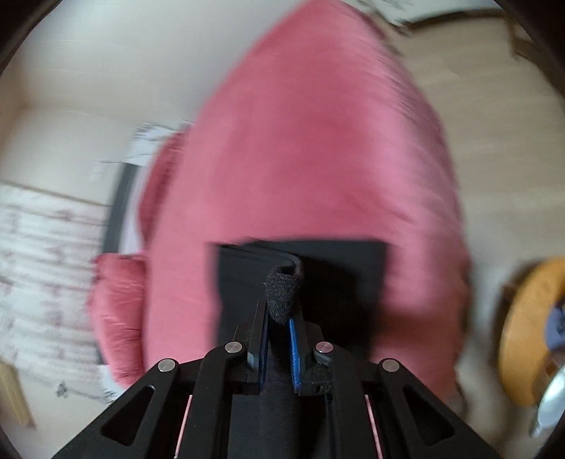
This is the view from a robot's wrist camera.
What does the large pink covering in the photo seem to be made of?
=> It seems to be made of soft fabric.
How far from the camera would you say pixel 263,121 is? I need it in inches. Reply in plain English.
=> 11.7 inches from the camera.
Depth of the bed at pixel 311,148 from the viewer? I need it in inches. Reply in plain English.
=> 8.1 inches from the camera.
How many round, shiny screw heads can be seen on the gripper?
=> Four screw heads
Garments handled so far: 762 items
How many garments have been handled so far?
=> So far, 762 garments have been handled.
What's the depth of pixel 281,328 in this frame? I need it in inches. Reply in plain English.
=> I'd say 4.0 inches.
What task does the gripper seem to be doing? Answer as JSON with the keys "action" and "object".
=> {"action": "picking up or handling", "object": "dark cloth"}
